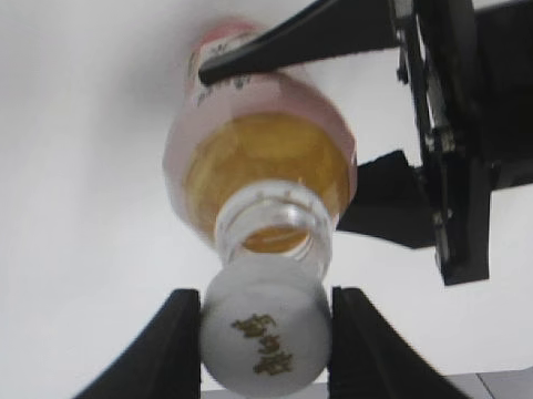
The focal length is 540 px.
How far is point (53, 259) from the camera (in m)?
0.363
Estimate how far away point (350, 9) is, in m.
0.171
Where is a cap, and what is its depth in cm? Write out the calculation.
Location: (266, 319)
Edges: (265, 255), (265, 397)
Apparent size = 397 - 255 = 142 px
True size: about 3.0 cm
Depth = focal length * true size / apparent size = 540 * 3.0 / 142 = 11.4 cm
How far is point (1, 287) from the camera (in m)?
0.361
